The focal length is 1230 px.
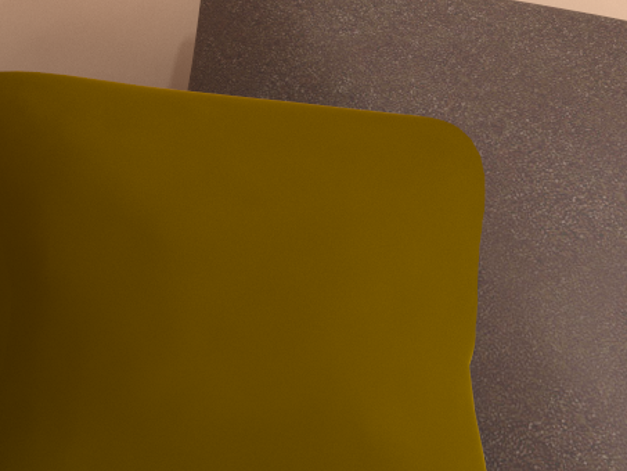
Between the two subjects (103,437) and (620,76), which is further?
(620,76)

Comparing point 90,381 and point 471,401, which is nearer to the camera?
point 90,381

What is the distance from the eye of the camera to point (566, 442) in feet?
4.24

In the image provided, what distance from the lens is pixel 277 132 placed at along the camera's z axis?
49.8 inches

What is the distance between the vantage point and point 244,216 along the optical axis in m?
1.19

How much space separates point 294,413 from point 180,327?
134mm

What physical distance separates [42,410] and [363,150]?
1.37 ft

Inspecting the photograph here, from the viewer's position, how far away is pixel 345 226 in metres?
1.21

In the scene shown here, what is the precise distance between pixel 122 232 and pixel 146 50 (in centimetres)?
69

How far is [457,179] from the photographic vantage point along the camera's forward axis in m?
1.30

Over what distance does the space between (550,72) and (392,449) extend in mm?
474

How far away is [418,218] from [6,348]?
1.44ft

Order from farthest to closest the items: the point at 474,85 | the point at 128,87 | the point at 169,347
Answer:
the point at 474,85 → the point at 128,87 → the point at 169,347

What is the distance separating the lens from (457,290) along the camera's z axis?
1.27 metres

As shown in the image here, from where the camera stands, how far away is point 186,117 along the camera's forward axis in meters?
1.25

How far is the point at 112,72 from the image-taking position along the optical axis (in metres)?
1.82

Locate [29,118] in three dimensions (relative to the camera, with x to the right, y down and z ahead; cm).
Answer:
(-29, -12, 122)

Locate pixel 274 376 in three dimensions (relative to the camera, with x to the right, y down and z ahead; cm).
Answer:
(-4, 13, 116)

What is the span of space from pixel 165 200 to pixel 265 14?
1.23 feet

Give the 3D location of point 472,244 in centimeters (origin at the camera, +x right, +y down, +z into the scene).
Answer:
(16, 1, 130)

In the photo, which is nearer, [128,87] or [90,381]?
[90,381]

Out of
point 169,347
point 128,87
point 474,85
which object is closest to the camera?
point 169,347

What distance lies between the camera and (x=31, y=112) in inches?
48.1
